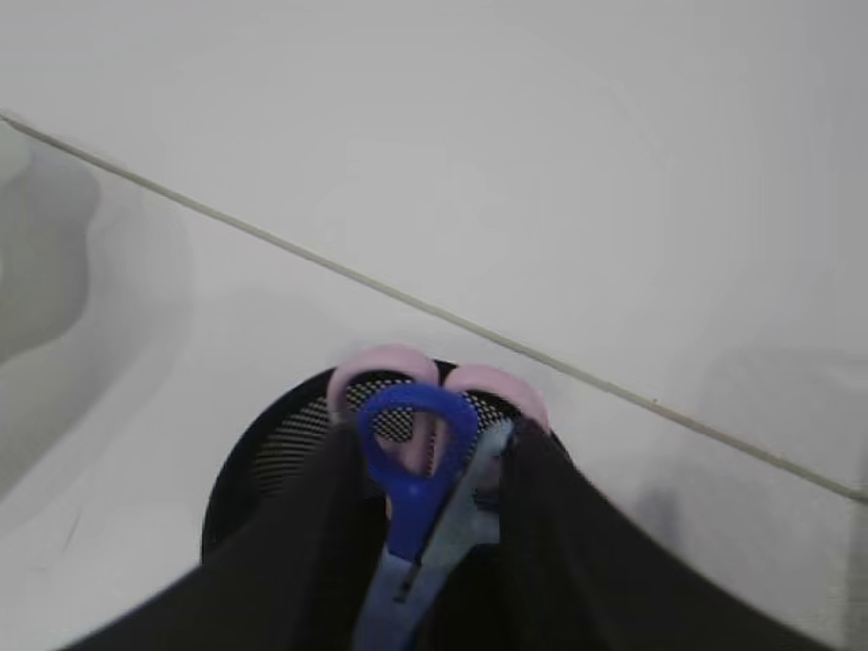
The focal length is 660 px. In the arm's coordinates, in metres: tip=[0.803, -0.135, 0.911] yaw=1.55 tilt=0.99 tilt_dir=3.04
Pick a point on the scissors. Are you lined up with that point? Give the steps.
Scissors: at (414, 461)
Going straight down, the gripper lands at: (412, 489)
Error right in the image ≈ 0.000 m
Error up in the image ≈ 0.006 m
Image right, in the arm's axes = (cos(yaw), sin(yaw)) = (cos(1.55), sin(1.55)) = (0.021, 1.000)
Image up, in the arm's axes = (-sin(yaw), cos(yaw)) = (-1.000, 0.021)
Move = error right * image right + error up * image up = 0.000 * (0.021, 1.000) + 0.006 * (-1.000, 0.021) = (-0.006, 0.000) m
New position = tip + move = (0.803, -0.135) + (-0.006, 0.000) = (0.797, -0.135) m
Length of the move = sqrt((-0.006)^2 + 0.000^2) = 0.006 m
Lined up (within 0.02 m)? 0.006 < 0.02, so yes
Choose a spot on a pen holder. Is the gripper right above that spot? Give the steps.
Pen holder: at (273, 456)
Going straight down, the gripper lands at: (412, 489)
Error right in the image ≈ -0.032 m
Error up in the image ≈ 0.008 m
Image right, in the arm's axes = (cos(yaw), sin(yaw)) = (cos(1.55), sin(1.55)) = (0.021, 1.000)
Image up, in the arm's axes = (-sin(yaw), cos(yaw)) = (-1.000, 0.021)
Move = error right * image right + error up * image up = -0.032 * (0.021, 1.000) + 0.008 * (-1.000, 0.021) = (-0.009, -0.032) m
New position = tip + move = (0.803, -0.135) + (-0.009, -0.032) = (0.794, -0.167) m
Length of the move = sqrt((-0.009)^2 + (-0.032)^2) = 0.033 m
Lined up (within 0.02 m)? 0.033 >= 0.02, so no
